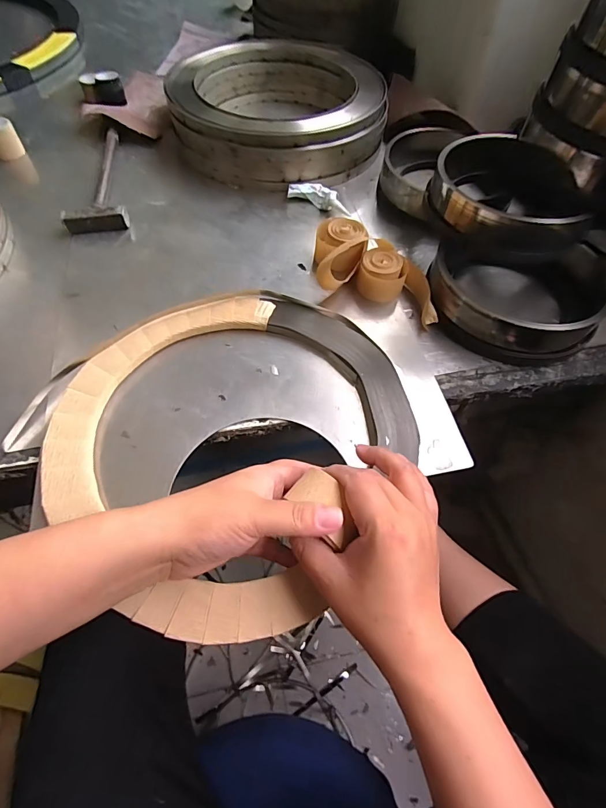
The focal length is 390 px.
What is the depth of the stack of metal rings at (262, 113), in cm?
60.0
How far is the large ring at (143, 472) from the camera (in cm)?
35.0
